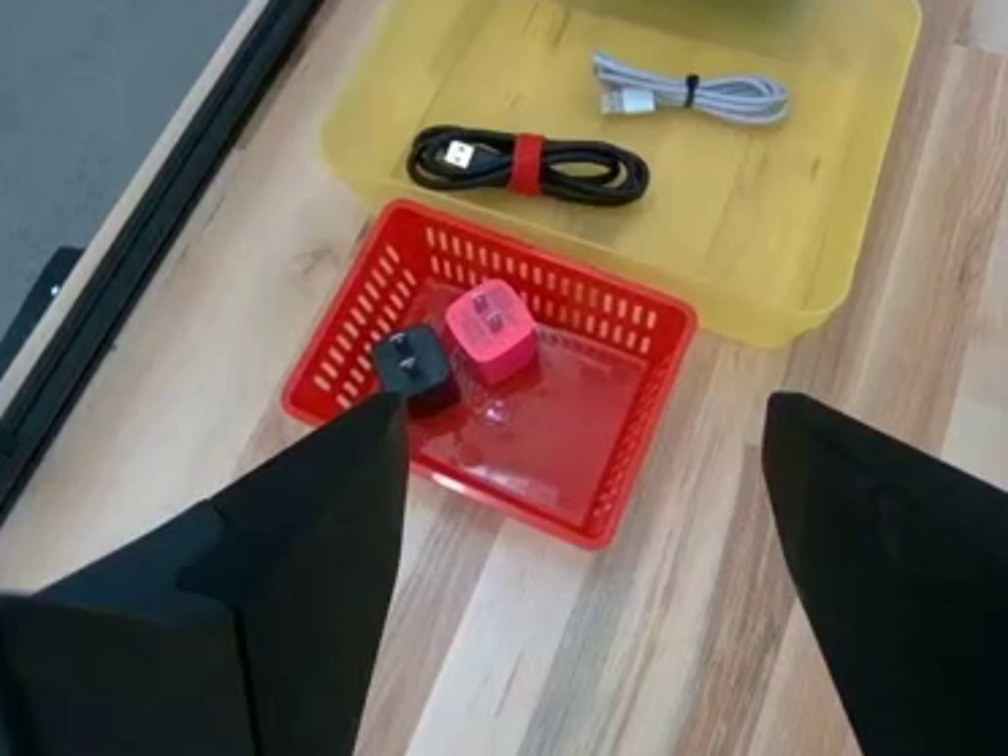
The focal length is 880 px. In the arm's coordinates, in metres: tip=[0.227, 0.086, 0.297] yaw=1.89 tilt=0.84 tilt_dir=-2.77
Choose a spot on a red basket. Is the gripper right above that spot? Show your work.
Red basket: pixel (540, 445)
Where the gripper would land: (585, 656)
Offset right in the picture ≈ -0.017 m
Offset up in the picture ≈ 0.092 m
Picture right, in the arm's axes = (cos(yaw), sin(yaw)) = (cos(1.89), sin(1.89)) = (-0.314, 0.949)
Picture up, in the arm's axes = (-sin(yaw), cos(yaw)) = (-0.949, -0.314)
Move = offset right · picture right + offset up · picture up = -0.017 · (-0.314, 0.949) + 0.092 · (-0.949, -0.314) = (-0.082, -0.045) m
New position = tip + move = (0.227, 0.086) + (-0.082, -0.045) = (0.145, 0.041) m
Length of the move = √((-0.082)² + (-0.045)²) = 0.094 m
Lined up (within 0.02 m)? 0.094 ≥ 0.02, so no
